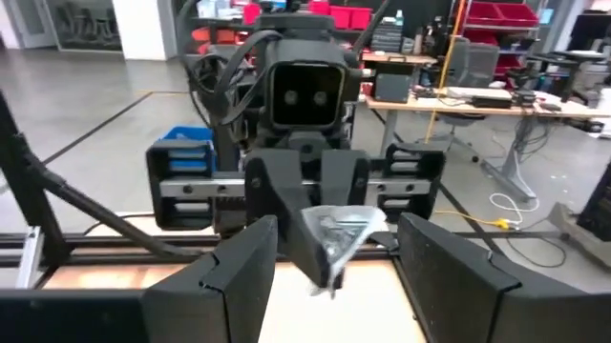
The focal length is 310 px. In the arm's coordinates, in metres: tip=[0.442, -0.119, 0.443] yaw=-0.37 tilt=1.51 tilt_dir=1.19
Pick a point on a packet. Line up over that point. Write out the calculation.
Packet: pixel (336, 232)
Going straight down, the gripper lands at: (329, 290)
Gap right in the image ≈ 0.004 m
Gap up in the image ≈ 0.024 m
Image right, in the arm's axes = (cos(yaw), sin(yaw)) = (cos(-0.37), sin(-0.37)) = (0.932, -0.362)
Image up, in the arm's axes = (-sin(yaw), cos(yaw)) = (0.362, 0.932)
Move = gap right × image right + gap up × image up = 0.004 × (0.932, -0.362) + 0.024 × (0.362, 0.932) = (0.012, 0.021) m
Goal = tip + move = (0.442, -0.119) + (0.012, 0.021) = (0.454, -0.098) m
Length of the move = √(0.012² + 0.021²) = 0.024 m
Lined up to begin with (within 0.02 m)? 0.024 ≥ 0.02, so no
